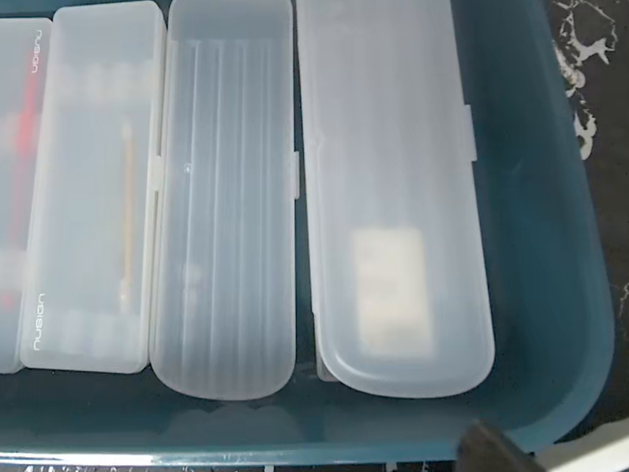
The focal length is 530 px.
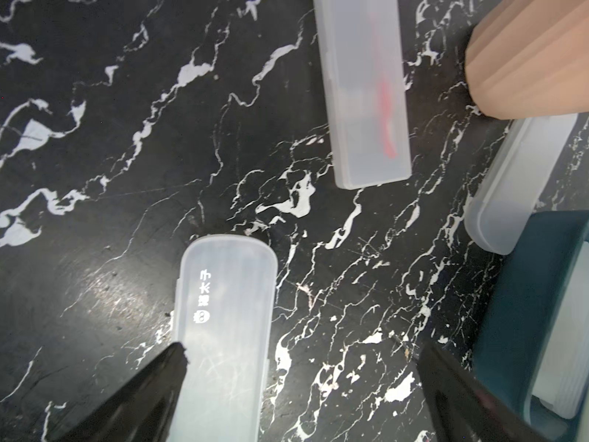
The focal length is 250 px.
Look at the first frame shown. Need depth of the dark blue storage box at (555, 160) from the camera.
About 24.7 cm from the camera.

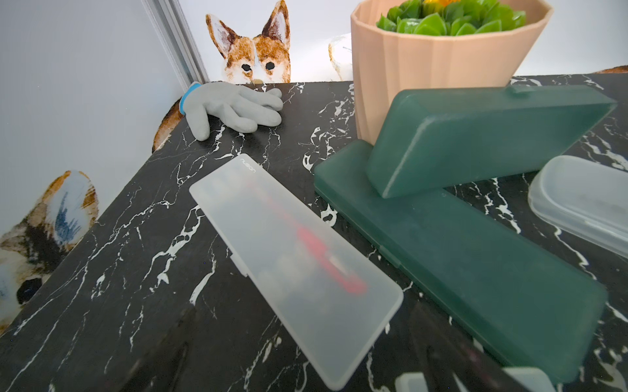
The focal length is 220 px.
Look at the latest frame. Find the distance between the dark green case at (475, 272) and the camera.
13.8 cm or so.

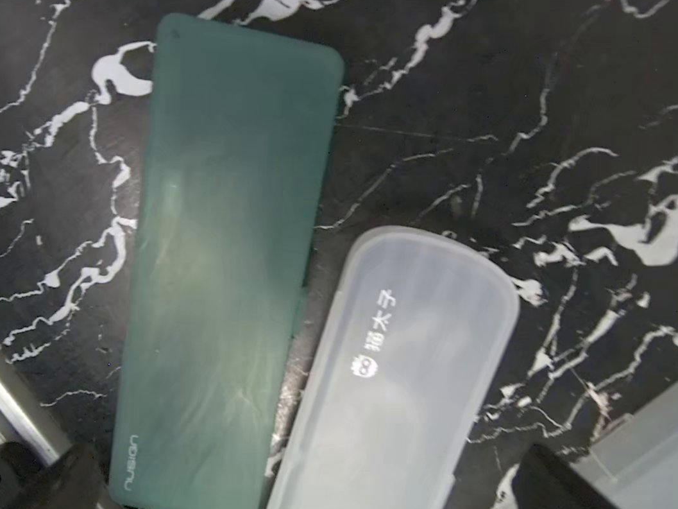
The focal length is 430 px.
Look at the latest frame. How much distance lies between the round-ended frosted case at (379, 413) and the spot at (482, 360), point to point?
They're about 4.9 cm apart.

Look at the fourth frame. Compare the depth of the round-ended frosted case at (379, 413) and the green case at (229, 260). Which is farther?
That's the round-ended frosted case.

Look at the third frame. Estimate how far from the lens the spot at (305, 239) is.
Roughly 17.1 cm from the viewpoint.

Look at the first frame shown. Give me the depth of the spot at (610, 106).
About 32.6 cm from the camera.

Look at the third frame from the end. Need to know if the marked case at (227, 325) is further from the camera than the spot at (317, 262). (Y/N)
N.

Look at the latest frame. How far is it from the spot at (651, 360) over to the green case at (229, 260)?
Estimated: 19.7 cm.

